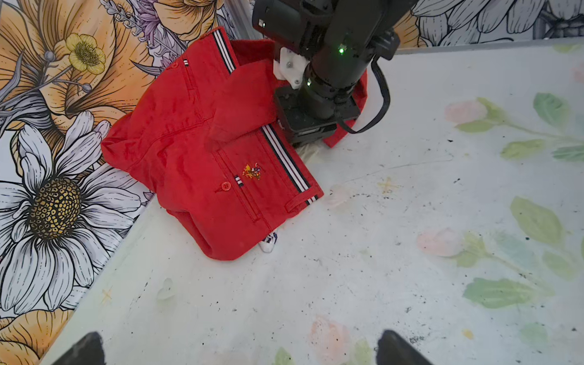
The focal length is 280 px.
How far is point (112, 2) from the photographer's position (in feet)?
1.463

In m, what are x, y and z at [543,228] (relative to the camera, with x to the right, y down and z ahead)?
(0.241, 0.043, 0.322)

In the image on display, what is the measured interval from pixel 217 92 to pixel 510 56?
1.433 feet

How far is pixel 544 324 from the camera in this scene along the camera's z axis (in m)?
0.280

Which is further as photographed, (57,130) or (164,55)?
(164,55)

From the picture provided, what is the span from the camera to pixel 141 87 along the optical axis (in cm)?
51.4

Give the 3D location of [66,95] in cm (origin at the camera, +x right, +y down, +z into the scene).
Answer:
(-37.5, -13.7, 40.7)

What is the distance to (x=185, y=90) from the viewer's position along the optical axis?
1.586 feet

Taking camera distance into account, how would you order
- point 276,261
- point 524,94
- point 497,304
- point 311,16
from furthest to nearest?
point 524,94 → point 276,261 → point 497,304 → point 311,16

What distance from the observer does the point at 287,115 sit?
13.88 inches

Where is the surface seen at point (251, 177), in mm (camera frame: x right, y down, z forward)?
(-65, -8, 417)

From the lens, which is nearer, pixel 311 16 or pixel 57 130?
pixel 311 16

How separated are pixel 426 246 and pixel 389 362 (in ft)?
0.893

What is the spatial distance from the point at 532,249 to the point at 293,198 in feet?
0.821

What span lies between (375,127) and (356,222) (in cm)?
15.3

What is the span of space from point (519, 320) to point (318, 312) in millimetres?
178

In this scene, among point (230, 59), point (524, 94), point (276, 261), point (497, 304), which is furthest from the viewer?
point (230, 59)

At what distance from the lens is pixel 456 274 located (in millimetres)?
319

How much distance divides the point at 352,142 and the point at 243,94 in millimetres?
182

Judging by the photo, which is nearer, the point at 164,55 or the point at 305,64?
the point at 305,64

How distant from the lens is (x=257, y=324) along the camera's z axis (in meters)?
0.344

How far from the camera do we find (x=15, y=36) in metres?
0.343

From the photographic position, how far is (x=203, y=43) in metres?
0.545
